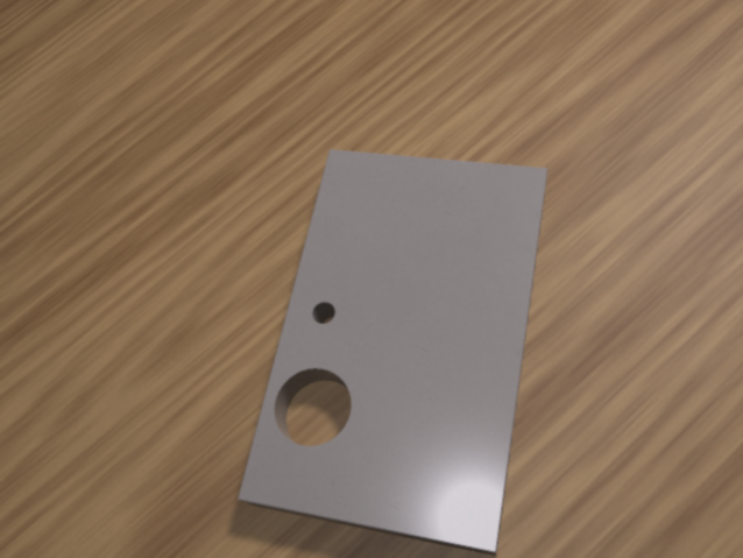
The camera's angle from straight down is 25 deg.
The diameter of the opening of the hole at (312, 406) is 3.6 cm.
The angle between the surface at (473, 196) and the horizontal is 0 deg.
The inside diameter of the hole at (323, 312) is 1.1 cm.
